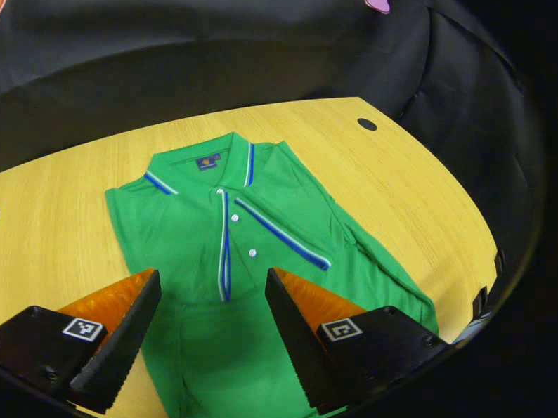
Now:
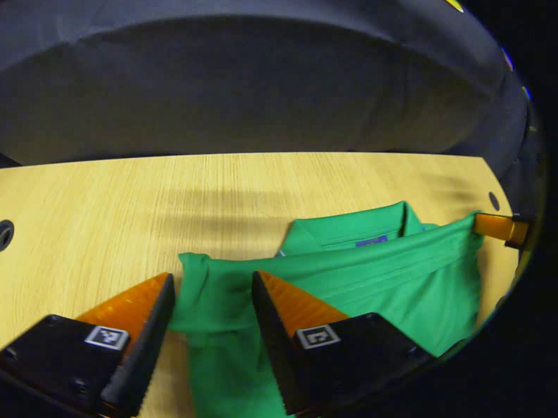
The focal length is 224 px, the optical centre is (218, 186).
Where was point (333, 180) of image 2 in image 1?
[183, 134]
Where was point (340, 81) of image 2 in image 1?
[167, 75]
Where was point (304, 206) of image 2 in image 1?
[162, 150]
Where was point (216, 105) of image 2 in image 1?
[103, 106]
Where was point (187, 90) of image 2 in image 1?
[86, 101]
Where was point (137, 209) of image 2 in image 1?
[71, 173]
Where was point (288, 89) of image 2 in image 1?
[138, 88]
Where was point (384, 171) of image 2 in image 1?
[225, 121]
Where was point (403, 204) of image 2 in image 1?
[231, 135]
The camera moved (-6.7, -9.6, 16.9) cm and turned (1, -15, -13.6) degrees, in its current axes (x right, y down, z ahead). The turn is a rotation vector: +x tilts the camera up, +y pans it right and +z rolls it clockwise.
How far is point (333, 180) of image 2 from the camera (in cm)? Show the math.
Same point in image 1: (183, 134)
Lens distortion: too large to triangulate
Depth ≈ 24.0 cm
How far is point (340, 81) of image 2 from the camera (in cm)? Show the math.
Same point in image 1: (167, 75)
Lens distortion: too large to triangulate
Depth ≈ 17.9 cm
